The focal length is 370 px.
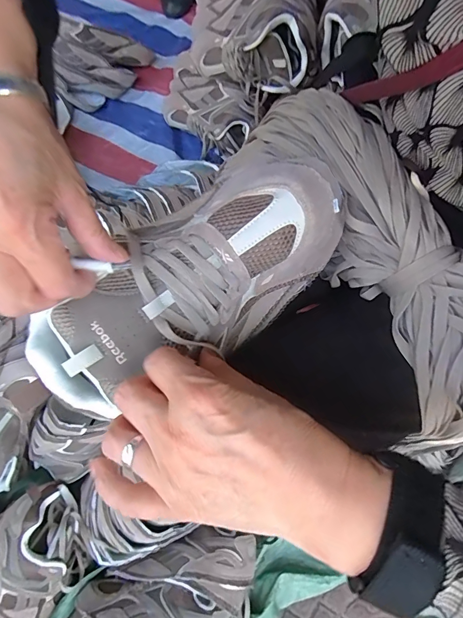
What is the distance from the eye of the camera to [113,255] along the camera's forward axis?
0.248 m

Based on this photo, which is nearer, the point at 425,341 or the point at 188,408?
the point at 188,408

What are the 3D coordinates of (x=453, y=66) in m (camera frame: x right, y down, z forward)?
(0.115, -0.126, 0.194)

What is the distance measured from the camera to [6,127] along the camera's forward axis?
18.7cm

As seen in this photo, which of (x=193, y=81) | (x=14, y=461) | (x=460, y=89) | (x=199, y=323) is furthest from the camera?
(x=193, y=81)

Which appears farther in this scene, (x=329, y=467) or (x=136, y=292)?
(x=136, y=292)

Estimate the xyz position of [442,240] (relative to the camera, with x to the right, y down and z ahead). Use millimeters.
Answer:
(152, -50, 269)

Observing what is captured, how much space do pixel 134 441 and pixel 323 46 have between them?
680 mm

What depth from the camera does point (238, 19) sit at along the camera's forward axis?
2.061 ft

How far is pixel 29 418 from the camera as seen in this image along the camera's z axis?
2.215 ft

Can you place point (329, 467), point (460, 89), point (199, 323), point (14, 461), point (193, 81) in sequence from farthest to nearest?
1. point (193, 81)
2. point (14, 461)
3. point (199, 323)
4. point (460, 89)
5. point (329, 467)

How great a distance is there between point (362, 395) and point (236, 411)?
0.148m

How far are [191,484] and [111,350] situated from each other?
0.106 meters

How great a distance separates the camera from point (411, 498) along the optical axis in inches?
6.52

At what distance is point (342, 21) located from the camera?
571 millimetres

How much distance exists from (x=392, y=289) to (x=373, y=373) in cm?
6.7

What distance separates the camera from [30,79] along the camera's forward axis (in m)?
0.200

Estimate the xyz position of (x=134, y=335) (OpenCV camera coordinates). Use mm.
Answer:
(-66, 18, 252)

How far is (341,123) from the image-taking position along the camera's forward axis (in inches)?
12.05

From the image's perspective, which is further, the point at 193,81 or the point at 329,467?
the point at 193,81

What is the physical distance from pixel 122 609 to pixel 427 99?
74.3 cm

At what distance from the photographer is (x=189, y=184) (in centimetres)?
78.7

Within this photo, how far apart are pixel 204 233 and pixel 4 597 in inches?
24.60
